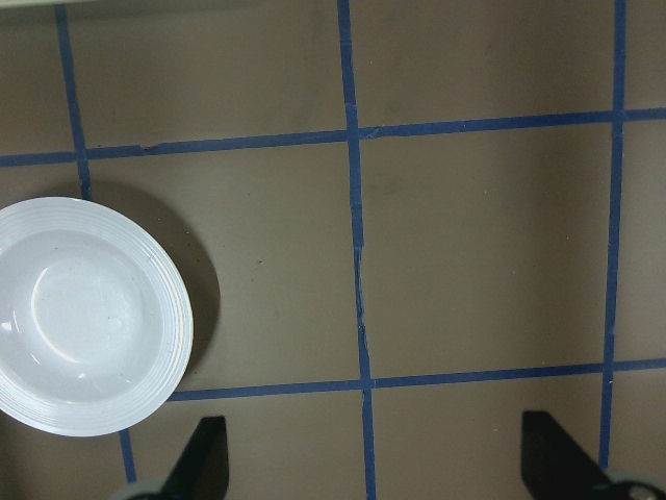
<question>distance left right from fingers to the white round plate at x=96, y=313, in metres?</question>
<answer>Left: 0.238 metres.</answer>
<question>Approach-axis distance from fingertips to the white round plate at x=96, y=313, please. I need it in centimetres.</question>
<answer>Approx. 29.3 centimetres.</answer>
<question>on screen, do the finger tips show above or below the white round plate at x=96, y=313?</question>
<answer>Below.</answer>
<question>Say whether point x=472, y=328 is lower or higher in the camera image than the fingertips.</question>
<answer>Higher.</answer>
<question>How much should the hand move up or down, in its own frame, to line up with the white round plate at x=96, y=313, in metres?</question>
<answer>Down: 0.034 metres.</answer>
